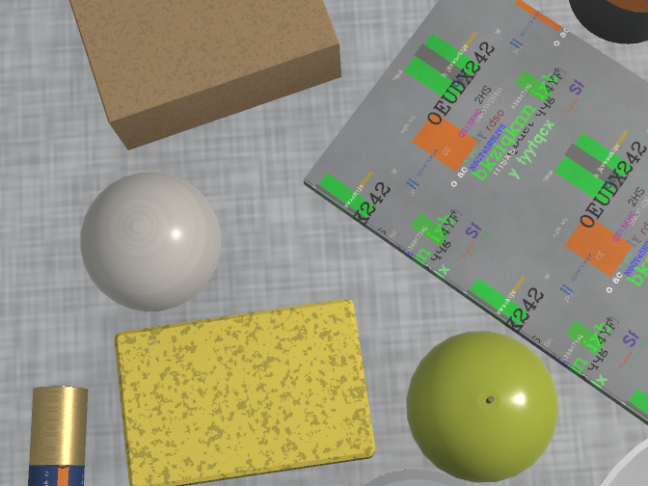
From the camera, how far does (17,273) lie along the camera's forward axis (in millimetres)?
576

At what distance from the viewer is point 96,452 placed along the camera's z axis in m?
0.56

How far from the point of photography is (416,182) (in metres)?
0.57

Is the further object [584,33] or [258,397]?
[584,33]

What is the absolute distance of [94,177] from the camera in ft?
1.92

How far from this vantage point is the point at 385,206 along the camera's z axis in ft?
1.86

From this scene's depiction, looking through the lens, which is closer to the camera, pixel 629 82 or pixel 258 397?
pixel 258 397

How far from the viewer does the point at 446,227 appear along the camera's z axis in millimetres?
563

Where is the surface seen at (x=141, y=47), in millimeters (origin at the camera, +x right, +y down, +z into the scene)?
(-89, -95, 549)

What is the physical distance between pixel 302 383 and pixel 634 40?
0.812ft

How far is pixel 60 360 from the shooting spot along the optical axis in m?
0.56

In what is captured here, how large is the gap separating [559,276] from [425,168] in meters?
0.09

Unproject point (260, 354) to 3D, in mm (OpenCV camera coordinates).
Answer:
(-30, 52, 530)

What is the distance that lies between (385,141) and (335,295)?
8.2 centimetres

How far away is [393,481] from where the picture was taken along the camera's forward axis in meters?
0.44

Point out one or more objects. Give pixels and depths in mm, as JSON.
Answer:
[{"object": "ball", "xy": [150, 241], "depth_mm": 509}, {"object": "sponge", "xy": [243, 394], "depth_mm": 527}, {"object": "battery", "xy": [58, 436], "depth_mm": 532}]

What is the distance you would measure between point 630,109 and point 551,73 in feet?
0.14
